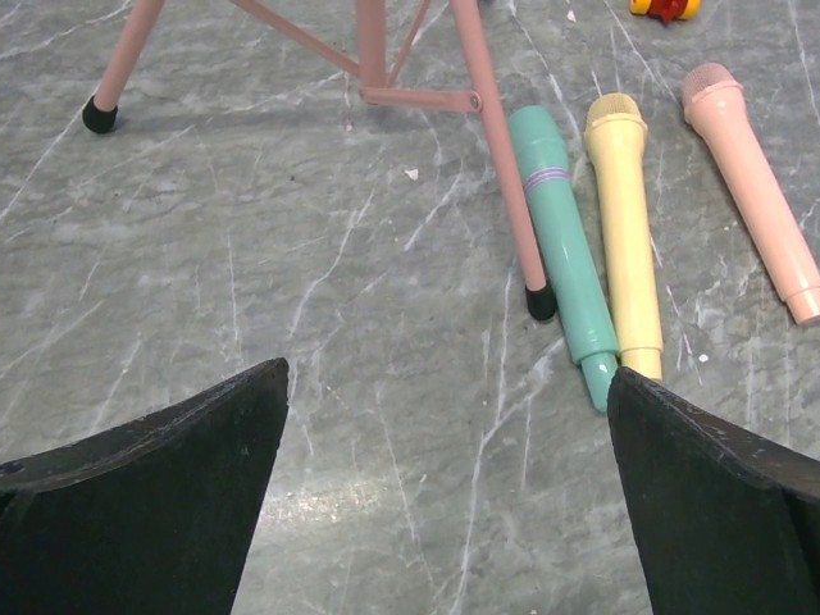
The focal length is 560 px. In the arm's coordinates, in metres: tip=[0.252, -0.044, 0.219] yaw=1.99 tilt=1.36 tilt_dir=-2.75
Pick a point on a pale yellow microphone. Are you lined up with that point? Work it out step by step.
Pale yellow microphone: pixel (615, 135)
Going straight down, the gripper lands at: (414, 495)
Gap right in the image ~ 0.138 m
Gap up in the image ~ 0.261 m
Image right, in the arm's axes = (cos(yaw), sin(yaw)) = (cos(1.99), sin(1.99)) = (-0.407, 0.913)
Image up, in the arm's axes = (-sin(yaw), cos(yaw)) = (-0.913, -0.407)
Move = gap right * image right + gap up * image up = 0.138 * (-0.407, 0.913) + 0.261 * (-0.913, -0.407) = (-0.294, 0.020) m
Target = tip + move = (0.252, -0.044) + (-0.294, 0.020) = (-0.042, -0.024) m
Distance to move = sqrt((-0.294)**2 + 0.020**2) = 0.295 m
Lined up (within 0.02 m)? 0.295 >= 0.02, so no
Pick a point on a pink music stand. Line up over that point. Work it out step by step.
Pink music stand: pixel (475, 101)
Going straight down, the gripper lands at: (414, 495)
Gap right in the image ~ 0.019 m
Gap up in the image ~ 0.197 m
Image right, in the arm's axes = (cos(yaw), sin(yaw)) = (cos(1.99), sin(1.99)) = (-0.407, 0.913)
Image up, in the arm's axes = (-sin(yaw), cos(yaw)) = (-0.913, -0.407)
Move = gap right * image right + gap up * image up = 0.019 * (-0.407, 0.913) + 0.197 * (-0.913, -0.407) = (-0.188, -0.063) m
Target = tip + move = (0.252, -0.044) + (-0.188, -0.063) = (0.064, -0.107) m
Distance to move = sqrt((-0.188)**2 + (-0.063)**2) = 0.198 m
Already lined up (within 0.02 m)? 0.198 >= 0.02, so no
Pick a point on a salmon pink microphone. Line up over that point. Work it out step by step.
Salmon pink microphone: pixel (713, 101)
Going straight down, the gripper lands at: (414, 495)
Gap right in the image ~ 0.228 m
Gap up in the image ~ 0.311 m
Image right, in the arm's axes = (cos(yaw), sin(yaw)) = (cos(1.99), sin(1.99)) = (-0.407, 0.913)
Image up, in the arm's axes = (-sin(yaw), cos(yaw)) = (-0.913, -0.407)
Move = gap right * image right + gap up * image up = 0.228 * (-0.407, 0.913) + 0.311 * (-0.913, -0.407) = (-0.377, 0.082) m
Target = tip + move = (0.252, -0.044) + (-0.377, 0.082) = (-0.125, 0.038) m
Distance to move = sqrt((-0.377)**2 + 0.082**2) = 0.386 m
Already lined up (within 0.02 m)? 0.386 >= 0.02, so no
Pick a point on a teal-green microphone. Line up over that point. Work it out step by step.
Teal-green microphone: pixel (532, 127)
Going straight down, the gripper lands at: (414, 495)
Gap right in the image ~ 0.073 m
Gap up in the image ~ 0.260 m
Image right, in the arm's axes = (cos(yaw), sin(yaw)) = (cos(1.99), sin(1.99)) = (-0.407, 0.913)
Image up, in the arm's axes = (-sin(yaw), cos(yaw)) = (-0.913, -0.407)
Move = gap right * image right + gap up * image up = 0.073 * (-0.407, 0.913) + 0.260 * (-0.913, -0.407) = (-0.267, -0.039) m
Target = tip + move = (0.252, -0.044) + (-0.267, -0.039) = (-0.015, -0.083) m
Distance to move = sqrt((-0.267)**2 + (-0.039)**2) = 0.270 m
Already lined up (within 0.02 m)? 0.270 >= 0.02, so no
